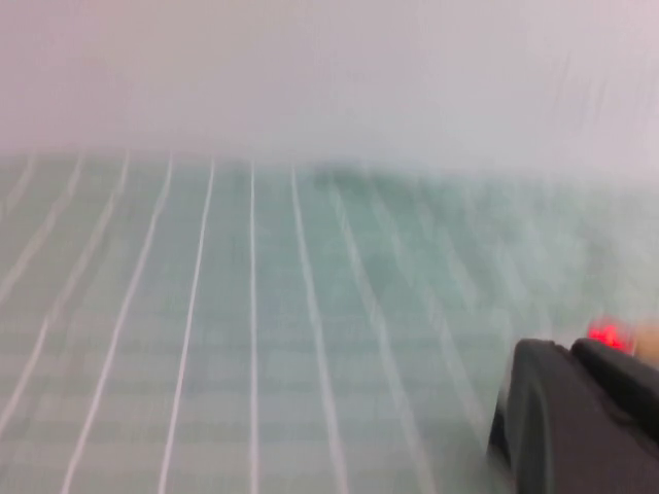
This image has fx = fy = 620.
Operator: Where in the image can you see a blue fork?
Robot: blue fork not found
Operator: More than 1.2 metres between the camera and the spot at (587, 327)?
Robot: no
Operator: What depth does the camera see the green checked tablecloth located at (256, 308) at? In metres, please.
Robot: approx. 0.525 metres
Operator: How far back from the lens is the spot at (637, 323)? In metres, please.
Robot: approx. 0.549 metres
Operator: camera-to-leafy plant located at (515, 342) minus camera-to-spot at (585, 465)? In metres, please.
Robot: not in this picture
